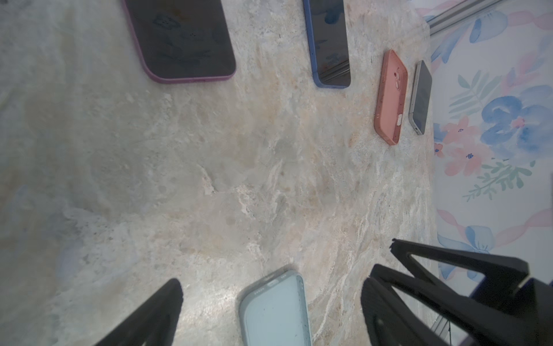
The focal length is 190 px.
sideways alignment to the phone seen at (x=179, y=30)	6.5 cm left.
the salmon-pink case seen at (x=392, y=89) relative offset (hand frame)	22.8 cm right, 6.4 cm up, 32.2 cm forward.
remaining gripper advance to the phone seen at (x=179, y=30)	11.1 cm.
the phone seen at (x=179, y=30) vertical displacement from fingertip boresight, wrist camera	11.4 cm up.
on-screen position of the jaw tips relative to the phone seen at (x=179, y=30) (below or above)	Below.
